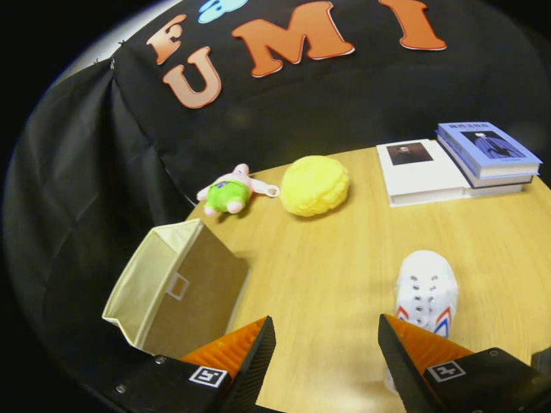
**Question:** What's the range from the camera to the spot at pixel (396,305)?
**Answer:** 21.6 cm

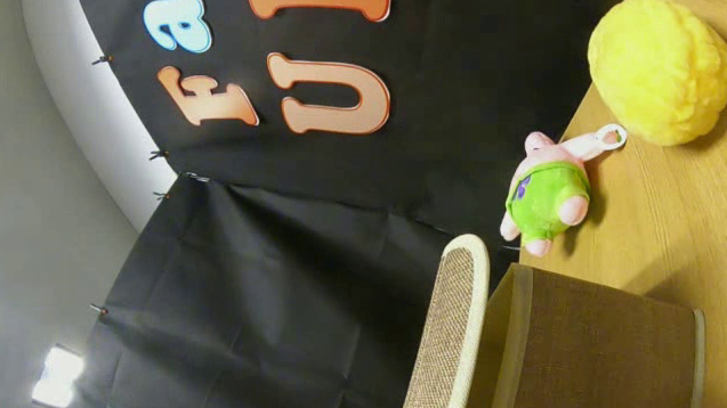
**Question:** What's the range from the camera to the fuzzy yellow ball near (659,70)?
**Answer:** 19.5 cm

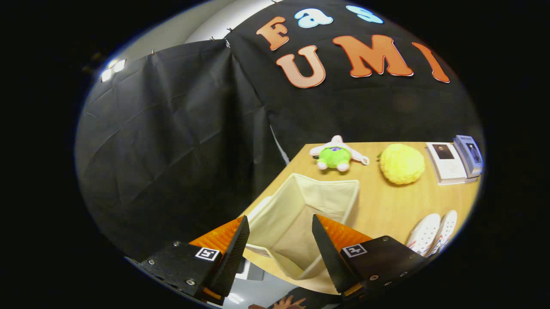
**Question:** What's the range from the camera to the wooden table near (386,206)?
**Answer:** 31.9 cm

